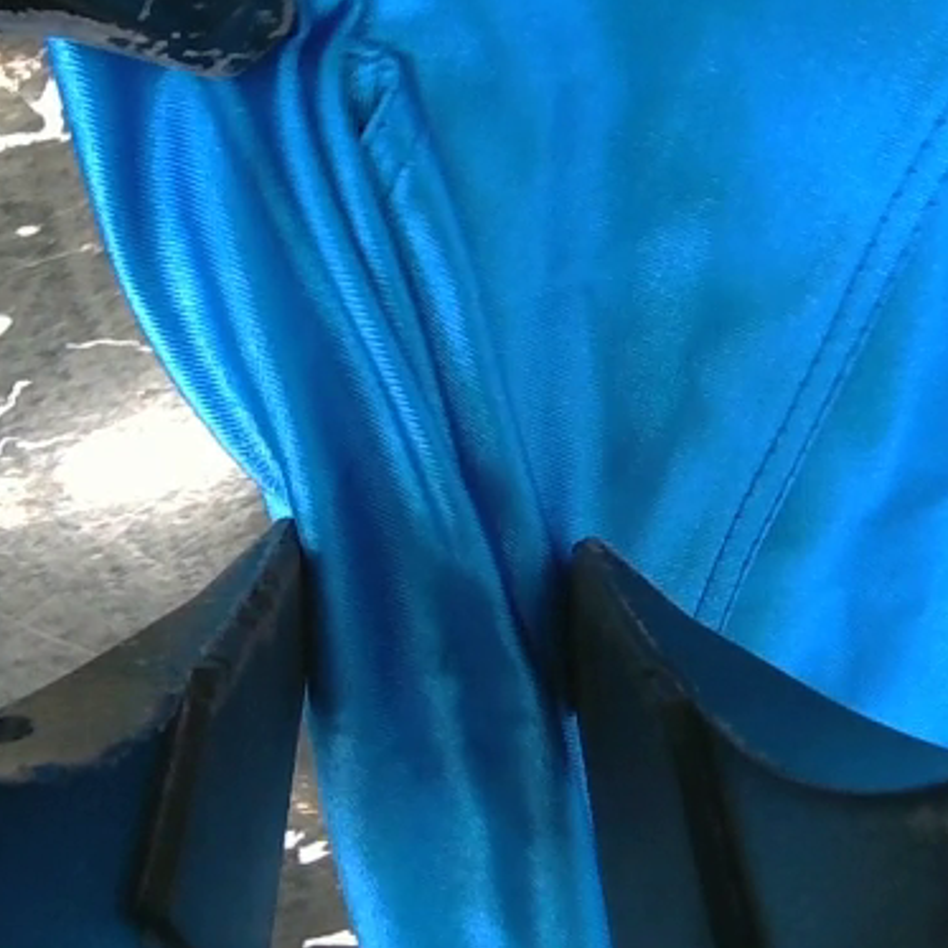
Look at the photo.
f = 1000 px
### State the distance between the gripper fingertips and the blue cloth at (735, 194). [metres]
0.067

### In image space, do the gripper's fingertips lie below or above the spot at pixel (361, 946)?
above

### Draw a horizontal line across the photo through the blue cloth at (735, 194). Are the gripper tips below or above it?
below

